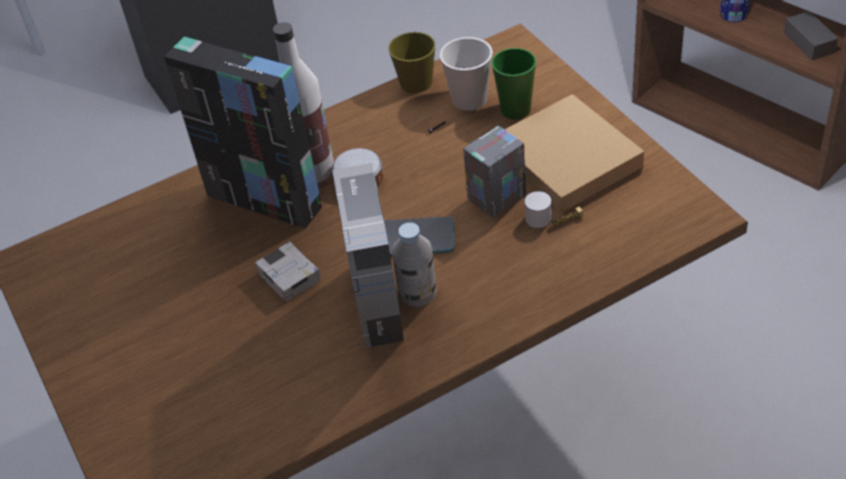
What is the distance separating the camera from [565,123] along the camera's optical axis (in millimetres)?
2029

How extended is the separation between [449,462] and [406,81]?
795 mm

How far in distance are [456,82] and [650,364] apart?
0.837 meters

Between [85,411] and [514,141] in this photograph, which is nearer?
[85,411]

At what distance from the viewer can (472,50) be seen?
6.953 feet

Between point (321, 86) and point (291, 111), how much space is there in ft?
4.937

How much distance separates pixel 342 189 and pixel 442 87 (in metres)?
0.539

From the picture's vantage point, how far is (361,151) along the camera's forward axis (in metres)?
2.028

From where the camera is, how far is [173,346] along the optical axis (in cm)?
181.2

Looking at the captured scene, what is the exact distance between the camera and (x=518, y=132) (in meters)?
2.024

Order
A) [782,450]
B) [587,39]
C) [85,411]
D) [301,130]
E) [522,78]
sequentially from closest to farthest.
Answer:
[85,411], [301,130], [522,78], [782,450], [587,39]

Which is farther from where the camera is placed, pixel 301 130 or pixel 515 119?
pixel 515 119

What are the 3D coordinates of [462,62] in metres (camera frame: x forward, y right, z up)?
(2.135, 0.071, 0.320)

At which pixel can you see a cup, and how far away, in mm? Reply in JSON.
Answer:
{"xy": [467, 71], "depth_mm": 2048}

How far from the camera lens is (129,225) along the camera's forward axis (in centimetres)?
200.4

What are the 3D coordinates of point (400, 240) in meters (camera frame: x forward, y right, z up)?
(1.755, -0.033, -0.002)

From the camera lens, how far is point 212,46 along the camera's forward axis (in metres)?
1.823

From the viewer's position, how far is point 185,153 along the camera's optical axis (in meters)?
3.151
